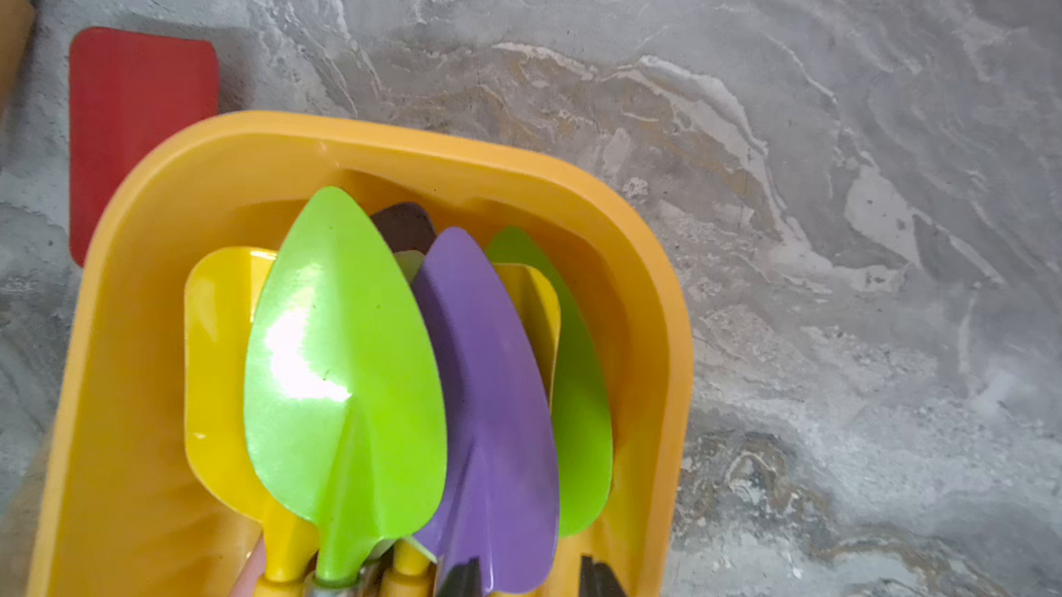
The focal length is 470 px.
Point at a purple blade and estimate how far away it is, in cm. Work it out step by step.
Pixel: (495, 415)
Edge pixels: (485, 254), (487, 594)
Size in pixels = sqrt((487 - 485)^2 + (594 - 254)^2) = 340 px
Actual size ≈ 9.3 cm
Depth = focal length * actual size / size in pixels = 470 * 9.3 / 340 = 12.9 cm
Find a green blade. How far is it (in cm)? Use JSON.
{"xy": [343, 384], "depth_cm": 13.2}
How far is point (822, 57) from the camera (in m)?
0.176
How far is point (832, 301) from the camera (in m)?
0.175
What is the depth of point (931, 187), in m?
0.172
